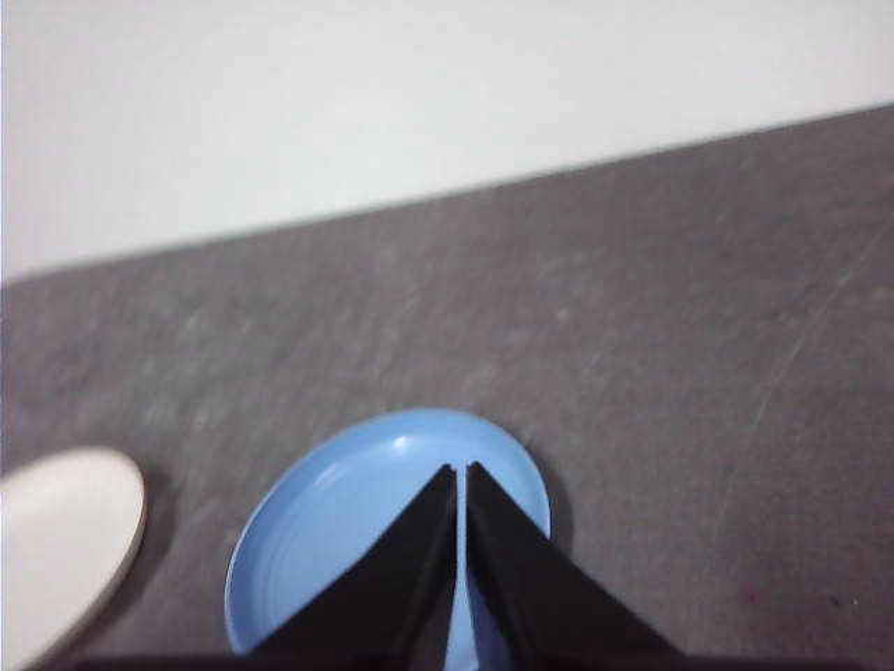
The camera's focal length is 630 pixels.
1. Robot, how far up or down in your own frame do you need to shift to line up with the blue plate at pixel <365, 519>? Give it in inches.
down by 7.5
2. By how much, and which way, is the blue plate at pixel <365, 519> off to the side of the gripper? Give it in inches.
left by 2.4
3. Along the direction of approach, how far does the blue plate at pixel <365, 519> lie ahead of the tips? Give it in inches. Number only.
9.3
